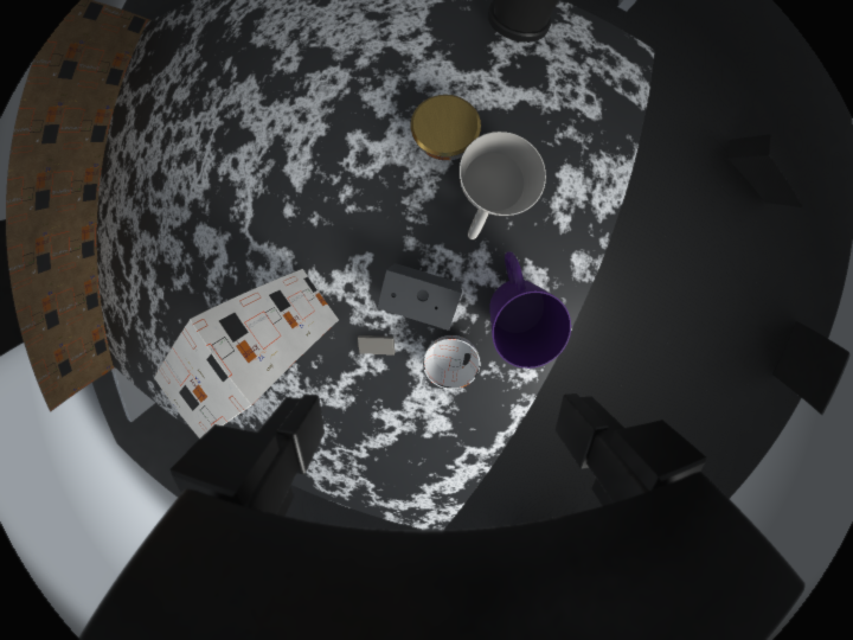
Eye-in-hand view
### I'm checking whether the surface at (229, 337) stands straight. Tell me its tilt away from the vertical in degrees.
0 deg

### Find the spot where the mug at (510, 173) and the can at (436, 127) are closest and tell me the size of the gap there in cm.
0.6 centimetres

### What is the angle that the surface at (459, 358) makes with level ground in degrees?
0 deg

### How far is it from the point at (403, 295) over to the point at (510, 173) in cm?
21.0 centimetres

